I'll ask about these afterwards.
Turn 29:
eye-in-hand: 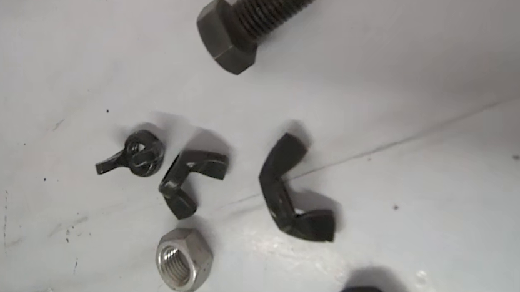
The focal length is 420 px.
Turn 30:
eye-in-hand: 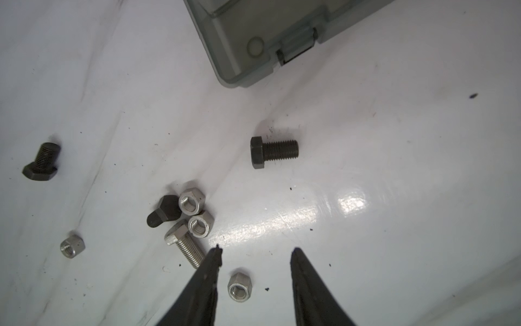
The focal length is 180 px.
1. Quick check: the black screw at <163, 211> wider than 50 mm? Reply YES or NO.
NO
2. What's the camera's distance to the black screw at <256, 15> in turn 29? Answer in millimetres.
140
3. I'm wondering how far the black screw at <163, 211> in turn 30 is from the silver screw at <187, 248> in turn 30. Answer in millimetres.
47
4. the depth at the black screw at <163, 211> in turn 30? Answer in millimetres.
179
